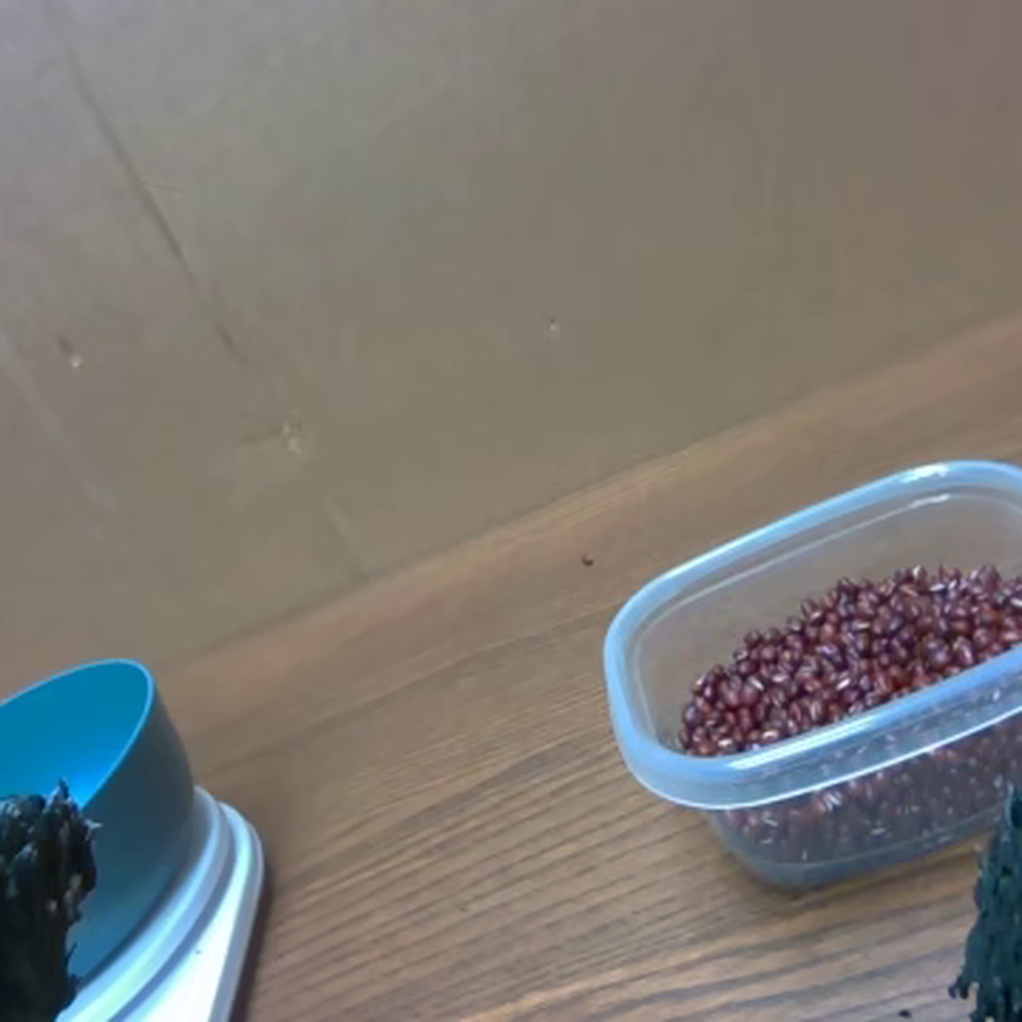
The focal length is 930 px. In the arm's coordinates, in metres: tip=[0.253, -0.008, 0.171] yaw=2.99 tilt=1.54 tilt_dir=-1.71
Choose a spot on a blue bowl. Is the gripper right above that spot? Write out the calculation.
Blue bowl: at (86, 733)
Spot straight below the gripper: below the picture
Error right in the picture: about -0.287 m
Error up in the picture: about 0.268 m
Picture right, in the arm's axes = (cos(yaw), sin(yaw)) = (cos(2.99), sin(2.99)) = (-0.989, 0.151)
Picture up, in the arm's axes = (-sin(yaw), cos(yaw)) = (-0.151, -0.989)
Move = error right * picture right + error up * picture up = -0.287 * (-0.989, 0.151) + 0.268 * (-0.151, -0.989) = (0.243, -0.308) m
Goal = tip + move = (0.253, -0.008) + (0.243, -0.308) = (0.496, -0.316) m
Length of the move = sqrt(0.243^2 + (-0.308)^2) = 0.392 m
Lined up (within 0.02 m)? 0.392 >= 0.02, so no
